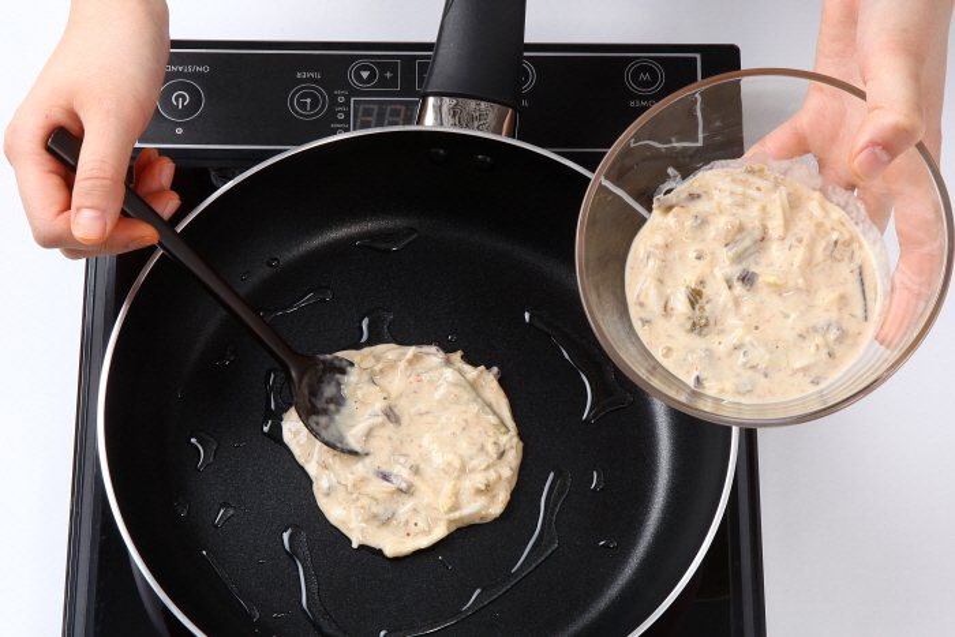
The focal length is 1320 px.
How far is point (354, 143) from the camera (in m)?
0.603
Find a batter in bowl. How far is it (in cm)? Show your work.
Position in the image: (752, 285)
Opposite edges: (632, 247), (875, 323)
Apparent size = √((875 - 632)² + (323 - 247)²) = 255 px
Real size ≈ 10.3 cm
Distance from the camera = focal length · real size / apparent size = 1320 · 10.3 / 255 = 53.3 cm
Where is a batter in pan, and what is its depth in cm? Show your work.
Position in the image: (414, 449)
Opposite edges: (318, 501), (506, 397)
Apparent size = √((506 - 318)² + (501 - 397)²) = 215 px
Real size ≈ 9.4 cm
Distance from the camera = focal length · real size / apparent size = 1320 · 9.4 / 215 = 57.7 cm
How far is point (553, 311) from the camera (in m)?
0.617
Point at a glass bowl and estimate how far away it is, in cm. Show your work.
Position in the image: (778, 137)
Opposite edges: (584, 199), (950, 248)
Apparent size = √((950 - 584)² + (248 - 199)²) = 369 px
Real size ≈ 15.2 cm
Distance from the camera = focal length · real size / apparent size = 1320 · 15.2 / 369 = 54.4 cm
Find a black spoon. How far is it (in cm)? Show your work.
Position in the image: (295, 366)
Opposite edges: (57, 128), (360, 453)
Apparent size = √((360 - 57)² + (453 - 128)²) = 444 px
Real size ≈ 19.5 cm
Distance from the camera = focal length · real size / apparent size = 1320 · 19.5 / 444 = 58.0 cm
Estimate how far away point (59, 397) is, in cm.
59.9
